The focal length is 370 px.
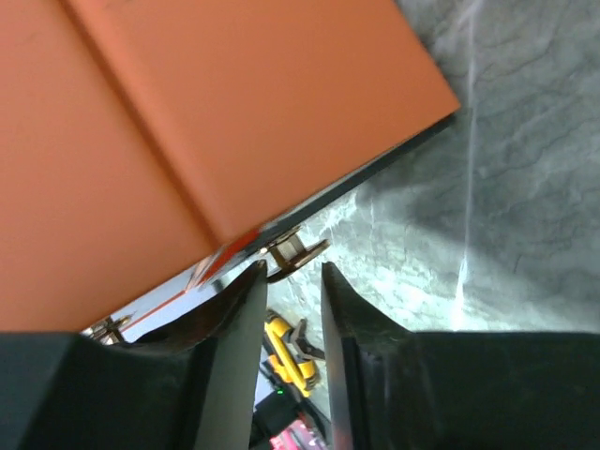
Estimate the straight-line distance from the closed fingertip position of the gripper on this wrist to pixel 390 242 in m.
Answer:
0.045

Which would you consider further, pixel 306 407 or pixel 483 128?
pixel 306 407

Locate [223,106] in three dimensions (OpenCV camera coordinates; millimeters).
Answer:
(-17, -23, 73)

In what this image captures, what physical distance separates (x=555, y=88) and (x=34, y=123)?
104mm

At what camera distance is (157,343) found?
6.9 centimetres

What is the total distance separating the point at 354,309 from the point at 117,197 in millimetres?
59

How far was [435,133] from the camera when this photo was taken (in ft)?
0.352

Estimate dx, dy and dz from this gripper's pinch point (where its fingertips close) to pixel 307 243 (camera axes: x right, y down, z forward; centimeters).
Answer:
(0.5, -0.5, 9.4)

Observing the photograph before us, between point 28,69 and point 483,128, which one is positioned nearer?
point 28,69

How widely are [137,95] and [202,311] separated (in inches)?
2.06

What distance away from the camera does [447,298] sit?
150 mm

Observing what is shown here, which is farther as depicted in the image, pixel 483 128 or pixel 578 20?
pixel 483 128

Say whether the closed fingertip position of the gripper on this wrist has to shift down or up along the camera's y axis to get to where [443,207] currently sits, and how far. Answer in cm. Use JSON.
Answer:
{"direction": "up", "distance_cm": 2.4}

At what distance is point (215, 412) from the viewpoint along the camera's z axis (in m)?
0.068

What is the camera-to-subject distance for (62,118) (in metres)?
0.065

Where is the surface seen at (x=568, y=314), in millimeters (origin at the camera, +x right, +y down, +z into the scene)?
(76, 27, 106)

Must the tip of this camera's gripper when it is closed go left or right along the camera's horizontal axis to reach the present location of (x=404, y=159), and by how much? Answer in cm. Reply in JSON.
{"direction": "right", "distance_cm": 3.9}

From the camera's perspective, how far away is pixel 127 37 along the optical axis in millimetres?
68

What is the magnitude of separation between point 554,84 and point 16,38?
0.349 ft

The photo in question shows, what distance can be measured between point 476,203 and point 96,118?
10.3cm

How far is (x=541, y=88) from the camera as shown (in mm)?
82

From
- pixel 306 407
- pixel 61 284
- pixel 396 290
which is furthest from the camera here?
pixel 306 407

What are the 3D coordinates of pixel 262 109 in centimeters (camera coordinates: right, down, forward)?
(-0.9, -2.3, 7.6)

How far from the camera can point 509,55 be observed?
0.084 m

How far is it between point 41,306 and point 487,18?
10.8cm

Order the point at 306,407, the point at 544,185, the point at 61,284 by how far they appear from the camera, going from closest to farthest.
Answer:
the point at 61,284, the point at 544,185, the point at 306,407

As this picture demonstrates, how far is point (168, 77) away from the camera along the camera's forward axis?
0.070 m
